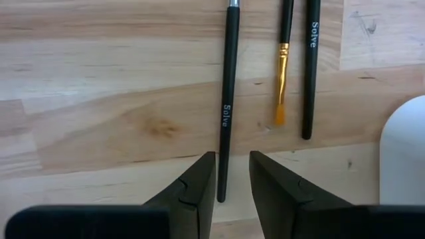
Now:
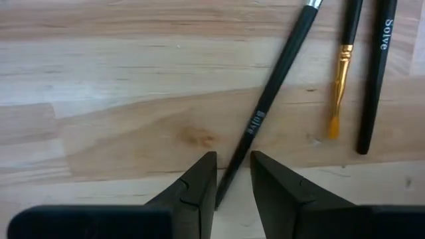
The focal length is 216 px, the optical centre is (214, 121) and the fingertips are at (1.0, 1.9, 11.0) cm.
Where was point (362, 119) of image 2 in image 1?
[303, 108]
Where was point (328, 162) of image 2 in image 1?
[279, 148]
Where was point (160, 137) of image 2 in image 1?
[126, 129]
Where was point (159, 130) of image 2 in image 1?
[124, 123]
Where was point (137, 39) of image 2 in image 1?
[102, 40]
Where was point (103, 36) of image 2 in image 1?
[70, 38]
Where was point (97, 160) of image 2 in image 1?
[68, 152]
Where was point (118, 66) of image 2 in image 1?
[84, 65]
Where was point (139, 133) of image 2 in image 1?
[106, 126]
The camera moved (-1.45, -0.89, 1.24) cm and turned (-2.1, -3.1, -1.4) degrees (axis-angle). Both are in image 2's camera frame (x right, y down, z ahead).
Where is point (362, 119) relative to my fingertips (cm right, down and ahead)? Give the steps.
Match in image 1: (303, 108)
Lens distortion: small
With the camera's turn undone = (303, 108) rotated by (2.1, 3.1, 1.4) degrees = (318, 102)
Parallax in x = 318 - 362 = -44 px
Pixels from centre = 318 - 214 = 104 px
Depth = (focal length * move right - pixels from centre * move ahead) / parallax = (216 * (-1.45) - 104 * 1.24) / (-44) = (-313.2 - 128.96) / (-44) = -442.16 / (-44) = 10.0 cm
Right of the camera = (x - centre x) * depth / focal length = (362 - 214) * 10.0 / 216 = 6.9 cm
Down from the camera = (y - centre y) * depth / focal length = (119 - 121) * 10.0 / 216 = -0.1 cm
Offset = (right, down, depth) - fingertips = (6.9, -0.1, 10.0) - (1.0, 1.9, 11.0) = (5.9, -2.0, -1.0) cm
Between the fingers? no
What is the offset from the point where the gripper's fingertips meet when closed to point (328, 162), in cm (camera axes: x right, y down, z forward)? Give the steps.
Match in image 1: (279, 148)
Lens distortion: small
With the camera's turn undone = (279, 148) rotated by (2.1, 3.1, 1.4) degrees = (291, 142)
Parallax in x = 291 - 328 = -37 px
Pixels from centre = 291 - 214 = 77 px
Depth = (focal length * move right - pixels from centre * move ahead) / parallax = (216 * (-1.45) - 77 * 1.24) / (-37) = (-313.2 - 95.48) / (-37) = -408.68 / (-37) = 11.0 cm
Right of the camera = (x - centre x) * depth / focal length = (328 - 214) * 11.0 / 216 = 5.8 cm
Down from the camera = (y - centre y) * depth / focal length = (162 - 121) * 11.0 / 216 = 2.1 cm
Offset = (right, down, depth) - fingertips = (5.8, 2.1, 11.0) - (1.0, 1.9, 11.0) = (4.8, 0.2, 0.0) cm
Between the fingers? maybe
